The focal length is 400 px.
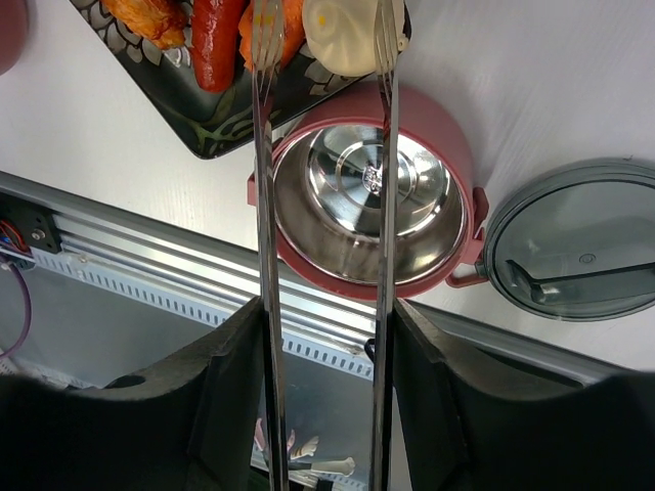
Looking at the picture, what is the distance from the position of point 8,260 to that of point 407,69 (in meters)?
0.583

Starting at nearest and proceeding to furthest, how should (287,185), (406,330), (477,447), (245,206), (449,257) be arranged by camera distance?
(477,447) → (406,330) → (449,257) → (287,185) → (245,206)

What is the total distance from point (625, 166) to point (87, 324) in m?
0.682

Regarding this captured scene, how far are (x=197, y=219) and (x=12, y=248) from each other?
0.306m

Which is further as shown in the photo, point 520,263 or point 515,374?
point 520,263

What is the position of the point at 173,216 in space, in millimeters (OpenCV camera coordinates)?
(-160, -34, 405)

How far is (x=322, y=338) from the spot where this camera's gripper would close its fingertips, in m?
0.328

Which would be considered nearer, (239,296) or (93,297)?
(239,296)

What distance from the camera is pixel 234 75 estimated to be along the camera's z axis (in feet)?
0.924

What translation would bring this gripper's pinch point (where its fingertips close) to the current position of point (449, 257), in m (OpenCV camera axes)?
(0.083, -0.014, 0.126)

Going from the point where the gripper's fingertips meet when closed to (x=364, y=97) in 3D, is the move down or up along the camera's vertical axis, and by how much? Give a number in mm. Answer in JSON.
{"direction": "up", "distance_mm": 114}

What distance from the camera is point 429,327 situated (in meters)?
0.107

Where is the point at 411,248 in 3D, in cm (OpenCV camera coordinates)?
(6.3, -0.1, 31.5)

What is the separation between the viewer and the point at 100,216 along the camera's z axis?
0.438 m

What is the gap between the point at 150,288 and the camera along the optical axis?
49.5cm

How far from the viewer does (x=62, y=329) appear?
25.14 inches

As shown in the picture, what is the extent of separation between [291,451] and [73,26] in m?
0.640

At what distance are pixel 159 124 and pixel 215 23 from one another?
12.6cm

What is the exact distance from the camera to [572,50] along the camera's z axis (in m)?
0.229

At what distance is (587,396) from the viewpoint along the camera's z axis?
3.9 cm

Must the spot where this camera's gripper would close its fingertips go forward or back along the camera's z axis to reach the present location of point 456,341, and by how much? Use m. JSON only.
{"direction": "back", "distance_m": 0.051}

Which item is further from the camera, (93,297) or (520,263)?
(93,297)

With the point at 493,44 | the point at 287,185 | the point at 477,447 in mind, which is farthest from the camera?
the point at 287,185

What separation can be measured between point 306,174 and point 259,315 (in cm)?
20.5

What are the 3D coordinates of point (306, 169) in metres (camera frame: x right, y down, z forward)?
(-0.020, -0.064, 0.317)

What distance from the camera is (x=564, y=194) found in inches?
10.69

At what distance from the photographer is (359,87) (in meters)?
0.262
